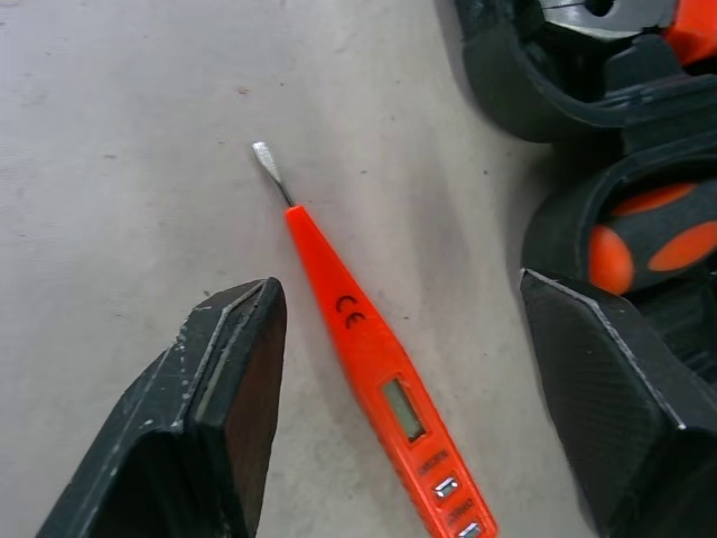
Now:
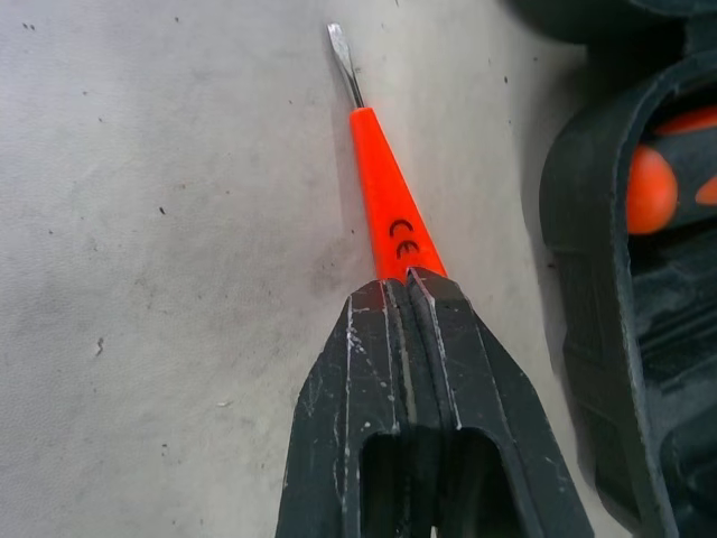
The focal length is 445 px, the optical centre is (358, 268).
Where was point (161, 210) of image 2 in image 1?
moved
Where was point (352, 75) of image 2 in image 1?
moved
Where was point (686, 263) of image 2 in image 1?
[650, 321]
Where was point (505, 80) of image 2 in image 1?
[485, 172]
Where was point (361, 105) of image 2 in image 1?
moved
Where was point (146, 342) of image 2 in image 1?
hidden
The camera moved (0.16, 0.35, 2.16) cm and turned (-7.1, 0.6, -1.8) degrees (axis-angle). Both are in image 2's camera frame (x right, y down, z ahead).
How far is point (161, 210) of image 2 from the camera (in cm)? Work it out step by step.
Same point in image 1: it moved, so can't triangulate
Estimated depth: about 9.6 cm
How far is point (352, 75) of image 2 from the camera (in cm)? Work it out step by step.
Same point in image 1: it moved, so can't triangulate
Estimated depth: about 10.6 cm
